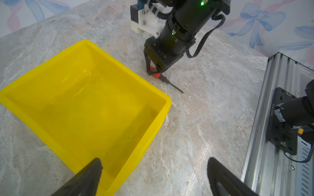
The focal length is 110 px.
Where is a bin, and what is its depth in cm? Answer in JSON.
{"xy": [117, 64], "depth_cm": 23.1}
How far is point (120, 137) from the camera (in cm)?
24.0
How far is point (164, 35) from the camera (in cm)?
21.3
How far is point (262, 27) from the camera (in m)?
0.438
